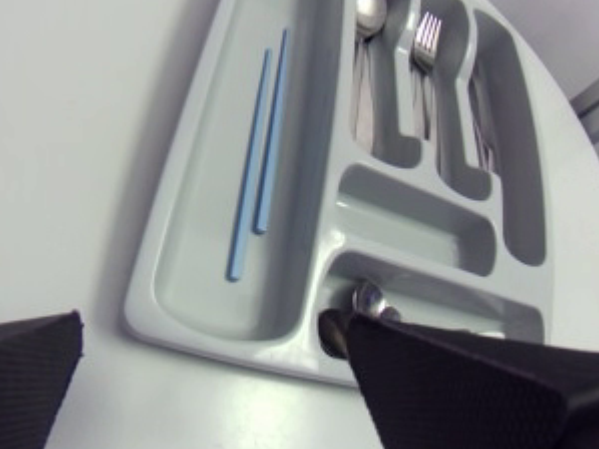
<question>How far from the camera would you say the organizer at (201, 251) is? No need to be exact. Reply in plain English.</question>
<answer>The z-distance from the camera to the organizer at (201, 251) is 10 in.</answer>
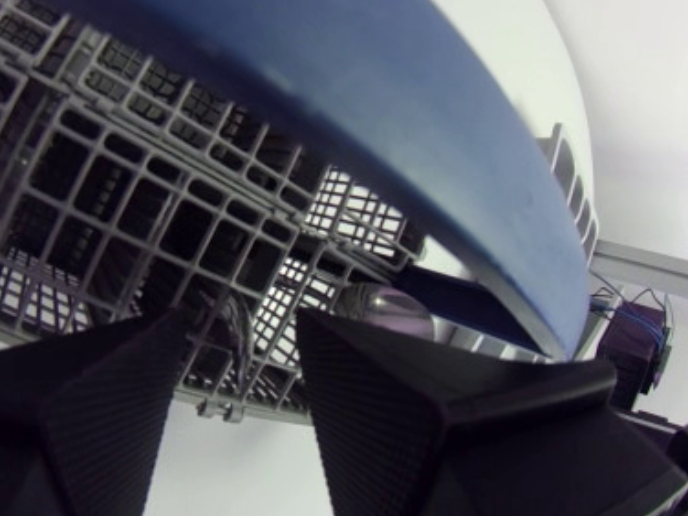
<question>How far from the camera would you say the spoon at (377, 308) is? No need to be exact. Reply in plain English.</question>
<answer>The z-distance from the camera to the spoon at (377, 308) is 6 in.</answer>
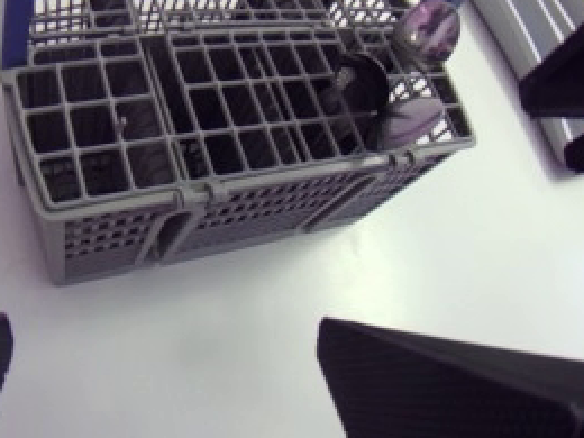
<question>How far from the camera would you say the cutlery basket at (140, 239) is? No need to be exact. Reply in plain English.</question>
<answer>The z-distance from the camera to the cutlery basket at (140, 239) is 9 in.</answer>
